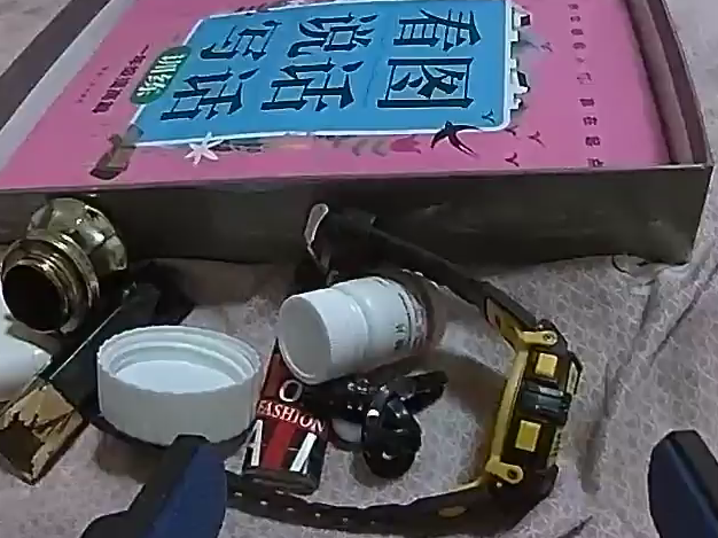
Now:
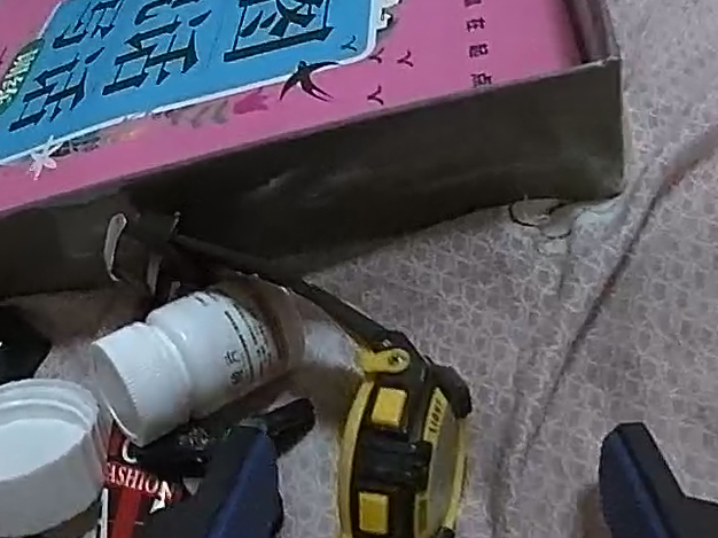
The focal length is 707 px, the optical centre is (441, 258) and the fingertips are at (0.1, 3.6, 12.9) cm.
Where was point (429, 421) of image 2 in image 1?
[569, 381]
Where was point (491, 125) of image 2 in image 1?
[604, 197]
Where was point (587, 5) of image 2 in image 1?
[685, 123]
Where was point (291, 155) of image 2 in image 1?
[444, 191]
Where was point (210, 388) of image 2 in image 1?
[380, 348]
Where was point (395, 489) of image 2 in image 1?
[546, 420]
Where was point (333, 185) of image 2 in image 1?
[477, 219]
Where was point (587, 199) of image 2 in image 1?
[666, 261]
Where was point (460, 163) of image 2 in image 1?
[577, 220]
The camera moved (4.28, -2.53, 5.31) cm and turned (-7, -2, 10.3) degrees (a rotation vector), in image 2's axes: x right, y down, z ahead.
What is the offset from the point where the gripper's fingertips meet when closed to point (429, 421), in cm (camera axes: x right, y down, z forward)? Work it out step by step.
Match in image 1: (569, 381)
Lens distortion: small
Corrected for the turn = (569, 381) rotated by (7, 2, -10.3) degrees = (605, 268)
Disparity in x = 605 - 429 = 176 px
Pixels from centre = 605 - 441 = 164 px
Depth = (focal length * move right - pixels from centre * move ahead) / disparity = (707 * 4.28 - 164 * 5.31) / 176 = (3025.96 - 870.84) / 176 = 2155.12 / 176 = 12.2 cm
Right of the camera = (x - centre x) * depth / focal length = (429 - 441) * 12.2 / 707 = -0.2 cm
Down from the camera = (y - centre y) * depth / focal length = (421 - 258) * 12.2 / 707 = 2.8 cm
From the fingertips = (right, down, depth) - fingertips = (-0.2, 2.8, 12.2) - (0.1, 3.6, 12.9) = (-0.3, -0.8, -0.7) cm
Between the fingers? yes
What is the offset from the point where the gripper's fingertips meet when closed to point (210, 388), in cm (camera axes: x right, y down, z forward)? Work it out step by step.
Match in image 1: (380, 348)
Lens distortion: small
Corrected for the turn = (380, 348) rotated by (7, 2, -10.3) degrees = (414, 269)
Disparity in x = 414 - 210 = 204 px
Pixels from centre = 414 - 441 = -27 px
Depth = (focal length * move right - pixels from centre * move ahead) / disparity = (707 * 4.28 - (-27) * 5.31) / 204 = (3025.96 - (-143.37)) / 204 = 3169.33 / 204 = 15.5 cm
Right of the camera ≈ -5.3 cm
Down from the camera ≈ 3.0 cm
From the fingertips = (right, down, depth) - fingertips = (-5.3, 3.0, 15.5) - (0.1, 3.6, 12.9) = (-5.4, -0.6, 2.6) cm
Between the fingers? no
